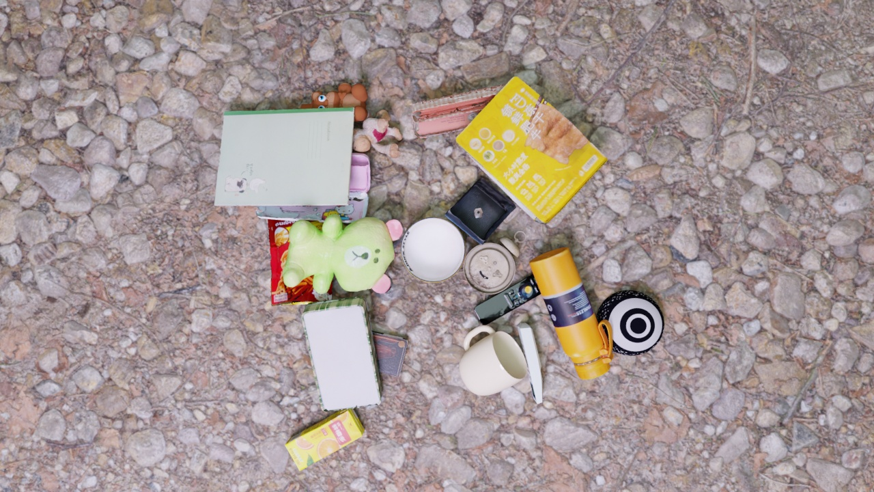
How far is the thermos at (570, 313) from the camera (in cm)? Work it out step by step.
Edges: (545, 253), (605, 374)
Real size across the line of sight ≈ 24.1 cm
Size in pixels = √((605 - 545)² + (374 - 253)²) = 135 px
Focal length ≈ 630 px
Distance from the camera = focal length × real size / size in pixels = 630 × 24.1 / 135 = 112.5 cm
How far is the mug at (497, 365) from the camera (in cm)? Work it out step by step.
Edges: (487, 325), (487, 395)
Real size across the line of sight ≈ 12.6 cm
Size in pixels = 395 - 325 = 70 px
Distance from the camera = focal length × real size / size in pixels = 630 × 12.6 / 70 = 113.4 cm
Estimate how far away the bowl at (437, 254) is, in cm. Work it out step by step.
Edges: (433, 217), (433, 282)
Real size across the line of sight ≈ 11.8 cm
Size in pixels = 282 - 217 = 65 px
Distance from the camera = focal length × real size / size in pixels = 630 × 11.8 / 65 = 114.4 cm
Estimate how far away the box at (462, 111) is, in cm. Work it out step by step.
Edges: (411, 106), (502, 87)
Real size across the line of sight ≈ 17.3 cm
Size in pixels = √((502 - 411)² + (106 - 87)²) = 93 px
Distance from the camera = focal length × real size / size in pixels = 630 × 17.3 / 93 = 117.2 cm
